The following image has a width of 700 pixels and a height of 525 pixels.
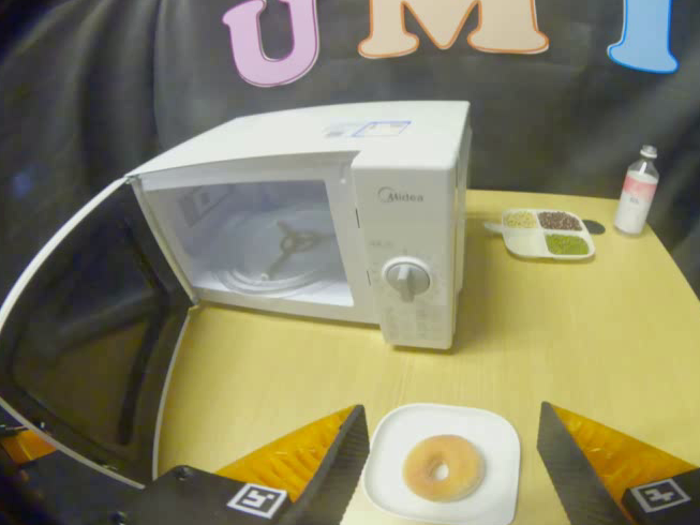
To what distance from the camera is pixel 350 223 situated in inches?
12.90

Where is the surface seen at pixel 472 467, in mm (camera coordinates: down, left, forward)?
(207, -92, 233)

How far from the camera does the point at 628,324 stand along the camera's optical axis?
31.9cm

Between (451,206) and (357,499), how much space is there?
31.2 centimetres

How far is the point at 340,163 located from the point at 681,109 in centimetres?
68.6

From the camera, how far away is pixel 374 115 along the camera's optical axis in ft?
1.302

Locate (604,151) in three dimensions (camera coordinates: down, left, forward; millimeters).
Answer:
(-270, -492, 509)

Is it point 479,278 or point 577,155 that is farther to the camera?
point 577,155

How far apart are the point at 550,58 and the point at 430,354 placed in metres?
0.614

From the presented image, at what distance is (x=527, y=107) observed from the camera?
0.523m

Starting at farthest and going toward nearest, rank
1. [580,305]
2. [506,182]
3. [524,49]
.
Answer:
[506,182] > [524,49] > [580,305]

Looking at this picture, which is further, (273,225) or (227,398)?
(273,225)

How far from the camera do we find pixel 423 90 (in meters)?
0.579

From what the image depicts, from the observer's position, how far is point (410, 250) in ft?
0.949

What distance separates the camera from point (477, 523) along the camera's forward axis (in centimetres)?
19.3

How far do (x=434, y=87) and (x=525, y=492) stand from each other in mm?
722

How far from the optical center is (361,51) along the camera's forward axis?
56.4cm

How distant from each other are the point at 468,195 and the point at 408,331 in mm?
441

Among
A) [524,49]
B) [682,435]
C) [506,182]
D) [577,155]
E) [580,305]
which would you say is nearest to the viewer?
[682,435]

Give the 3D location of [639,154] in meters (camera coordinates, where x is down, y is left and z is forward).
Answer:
(-0.269, -0.568, 0.472)

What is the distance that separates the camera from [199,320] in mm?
507

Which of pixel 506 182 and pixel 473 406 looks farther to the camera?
pixel 506 182

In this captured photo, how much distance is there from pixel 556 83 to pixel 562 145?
15.1 cm
